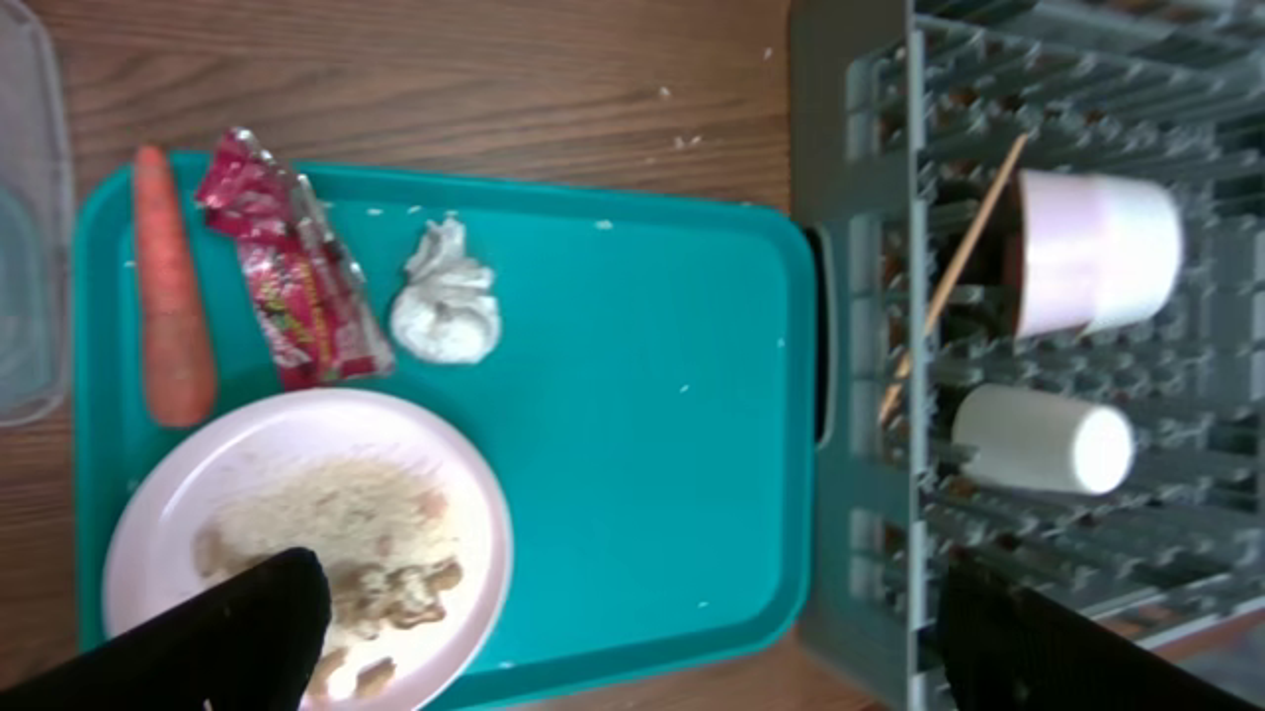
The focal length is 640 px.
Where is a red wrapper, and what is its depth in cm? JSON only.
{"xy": [257, 198], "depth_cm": 28.6}
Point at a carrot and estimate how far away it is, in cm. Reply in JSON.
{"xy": [178, 362], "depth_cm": 29.0}
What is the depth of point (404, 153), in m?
0.35
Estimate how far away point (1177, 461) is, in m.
0.60
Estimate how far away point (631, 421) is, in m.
0.41
